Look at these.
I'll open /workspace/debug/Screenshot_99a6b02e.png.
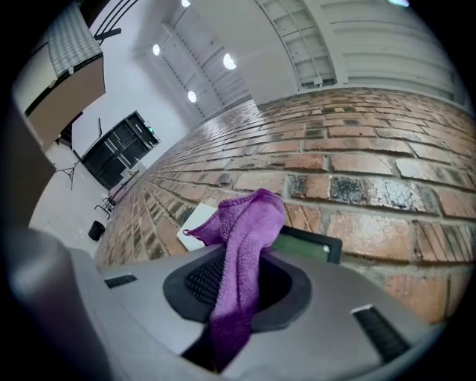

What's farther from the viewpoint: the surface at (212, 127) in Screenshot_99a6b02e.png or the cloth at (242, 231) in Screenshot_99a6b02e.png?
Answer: the surface at (212, 127) in Screenshot_99a6b02e.png
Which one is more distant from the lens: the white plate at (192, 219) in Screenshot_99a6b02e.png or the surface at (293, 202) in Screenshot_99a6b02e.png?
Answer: the white plate at (192, 219) in Screenshot_99a6b02e.png
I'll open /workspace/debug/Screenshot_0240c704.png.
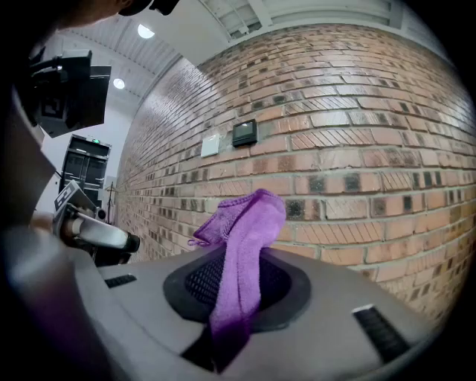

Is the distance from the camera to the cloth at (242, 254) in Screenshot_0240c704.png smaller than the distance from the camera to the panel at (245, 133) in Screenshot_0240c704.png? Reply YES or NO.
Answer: YES
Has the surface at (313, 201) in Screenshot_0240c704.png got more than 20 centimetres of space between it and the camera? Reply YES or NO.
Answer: YES
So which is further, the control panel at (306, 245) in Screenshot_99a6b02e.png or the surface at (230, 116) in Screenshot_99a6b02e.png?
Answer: the surface at (230, 116) in Screenshot_99a6b02e.png
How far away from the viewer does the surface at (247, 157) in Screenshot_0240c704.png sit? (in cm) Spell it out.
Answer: thirty-five centimetres
